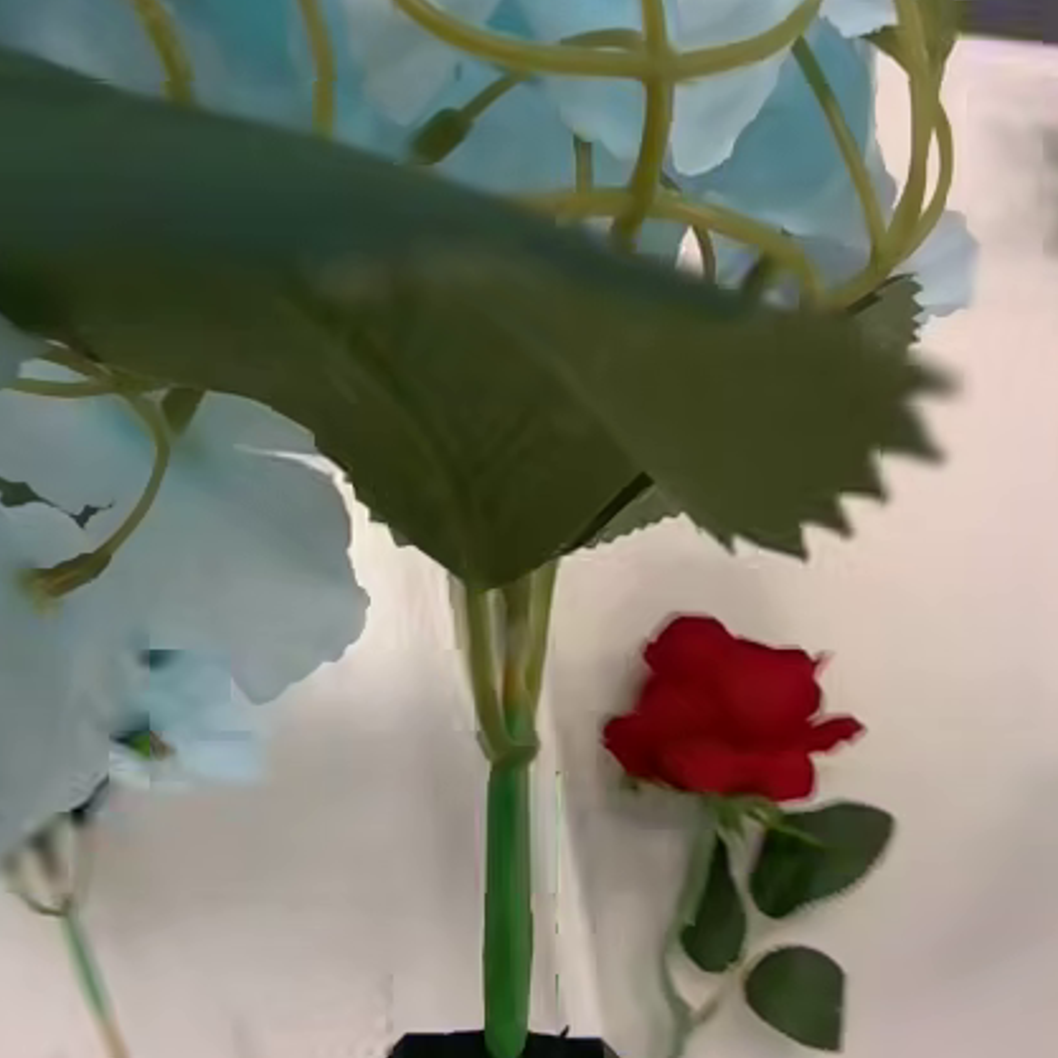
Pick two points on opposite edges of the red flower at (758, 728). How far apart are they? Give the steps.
Actual span ≈ 6.8 cm
Edges: (642, 686), (823, 752)
Apparent span = √((823 − 642)² + (752 − 686)²) = 193 px
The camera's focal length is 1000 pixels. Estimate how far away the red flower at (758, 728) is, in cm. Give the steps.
Depth = focal length × actual span ÷ apparent span = 1000 × 6.8 ÷ 193 = 35.2 cm
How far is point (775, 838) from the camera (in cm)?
38.7
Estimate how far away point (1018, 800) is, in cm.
45.3
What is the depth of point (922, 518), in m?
0.459
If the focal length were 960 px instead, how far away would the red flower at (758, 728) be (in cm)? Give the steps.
Depth = focal length × actual span ÷ apparent span = 960 × 6.8 ÷ 193 = 33.8 cm
